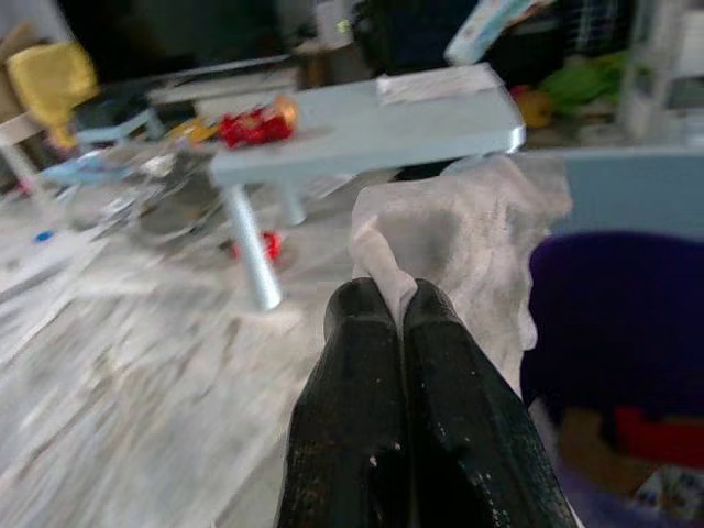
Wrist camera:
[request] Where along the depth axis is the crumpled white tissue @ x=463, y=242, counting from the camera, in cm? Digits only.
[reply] 12.0
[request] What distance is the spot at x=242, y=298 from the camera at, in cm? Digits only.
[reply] 132.6
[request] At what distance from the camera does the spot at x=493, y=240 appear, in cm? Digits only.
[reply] 12.1
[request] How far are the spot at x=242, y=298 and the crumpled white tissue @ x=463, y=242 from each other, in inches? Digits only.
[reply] 49.7
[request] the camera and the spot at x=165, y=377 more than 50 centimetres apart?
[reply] yes
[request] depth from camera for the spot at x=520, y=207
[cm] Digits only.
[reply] 12.7
